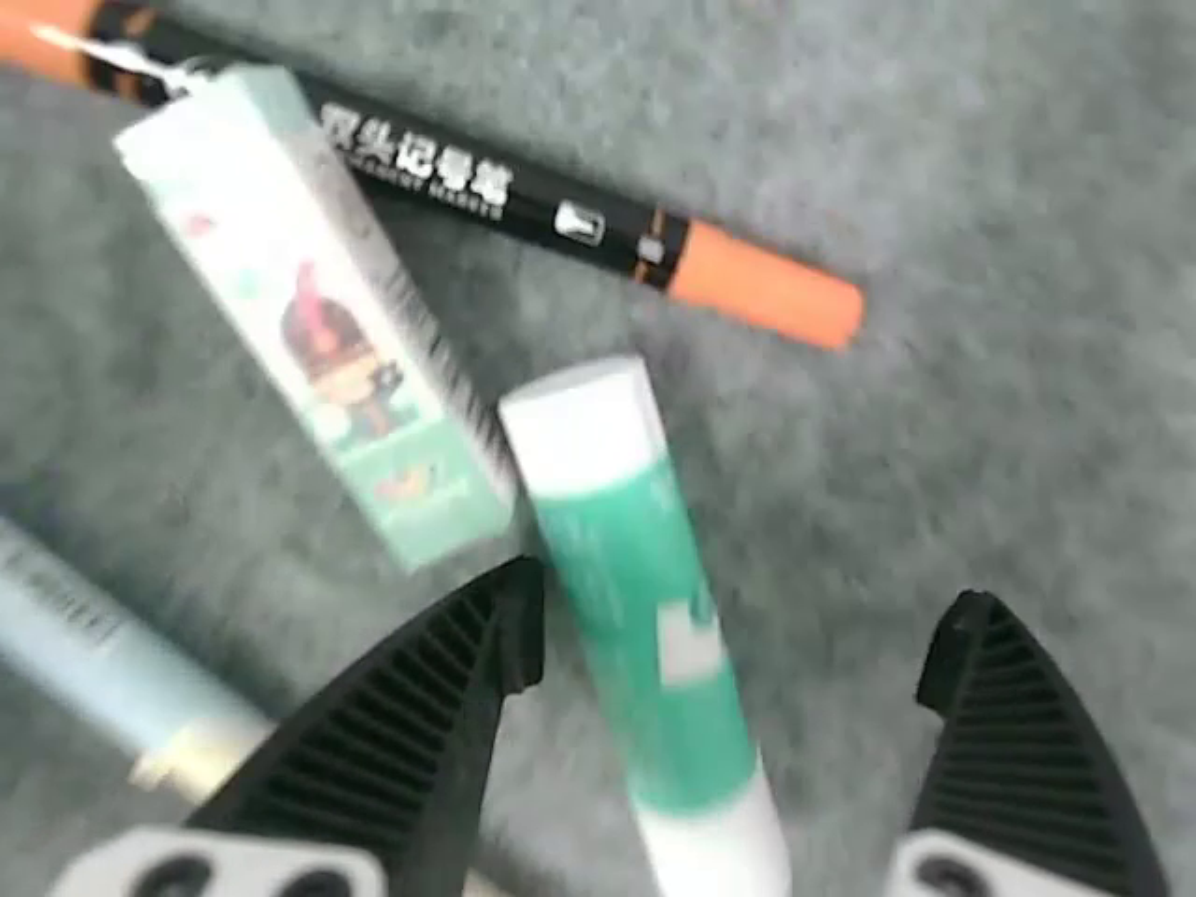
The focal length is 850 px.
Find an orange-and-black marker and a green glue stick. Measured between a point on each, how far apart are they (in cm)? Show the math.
Orange-and-black marker: at (135, 51), depth ≈ 10.2 cm
Green glue stick: at (583, 425), depth ≈ 10.9 cm
Gap across the image ≈ 7.0 cm
Depth gap = 10.9 - 10.2 = 0.7 cm
Straight-line distance = sqrt(gap across the image^2 + depth gap^2) = sqrt(7.0^2 + 0.7^2) = 7.0 cm
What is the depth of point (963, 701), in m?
0.100
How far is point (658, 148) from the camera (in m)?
0.112
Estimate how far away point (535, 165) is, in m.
0.108
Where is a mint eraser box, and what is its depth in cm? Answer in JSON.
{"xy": [234, 163], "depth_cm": 9.2}
